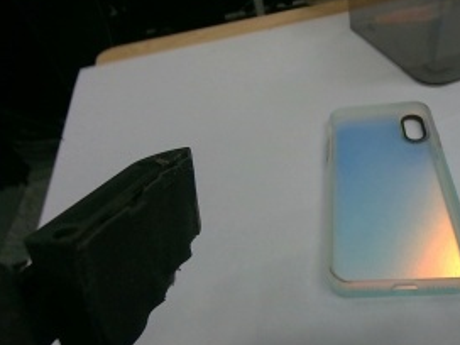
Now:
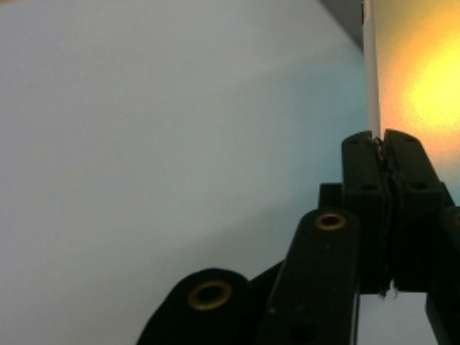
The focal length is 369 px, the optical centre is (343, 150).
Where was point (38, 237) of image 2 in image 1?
hidden
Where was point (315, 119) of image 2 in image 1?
[372, 117]
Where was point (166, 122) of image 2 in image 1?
[255, 119]
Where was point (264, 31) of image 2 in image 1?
[331, 66]
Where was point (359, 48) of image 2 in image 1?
[407, 74]
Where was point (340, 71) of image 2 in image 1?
[393, 89]
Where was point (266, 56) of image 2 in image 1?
[333, 81]
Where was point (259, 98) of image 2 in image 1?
[327, 105]
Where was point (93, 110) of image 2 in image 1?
[201, 113]
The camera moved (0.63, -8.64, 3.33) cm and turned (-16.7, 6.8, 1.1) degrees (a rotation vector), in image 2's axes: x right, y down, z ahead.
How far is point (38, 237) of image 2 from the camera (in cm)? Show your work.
In image 1: hidden, so can't triangulate
Estimated depth ≈ 18.9 cm
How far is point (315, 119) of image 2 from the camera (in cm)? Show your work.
In image 1: (372, 117)
Lens distortion: small
Corrected for the turn = (372, 117) rotated by (16.7, -6.8, -1.1) degrees = (327, 2)
Shift in y = 2 - 119 = -117 px
Pixels from centre = 2 - 150 = -148 px
Depth = (focal length · move down - pixels from centre · move ahead) / shift = (369 · (-8.64) - (-148) · 3.33) / (-117) = (-3188.16 - (-492.84)) / (-117) = -2695.32 / (-117) = 23.0 cm
